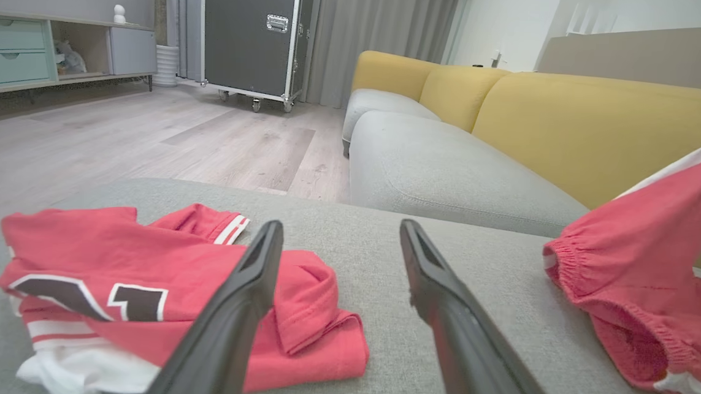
| lens-to-spot at pixel (627, 174) distance (metres) | 0.7 |
| depth reading for the spot at pixel (465, 83) (metres) | 1.8 |
| depth order the spot at pixel (565, 45) vs the spot at pixel (94, 284) - farther | spot at pixel (565, 45) |
| distance the spot at pixel (363, 72) to the spot at pixel (565, 45) (metres) | 1.6 |
| measured distance the spot at pixel (94, 284) to the spot at pixel (627, 174) (metres) | 1.0 |
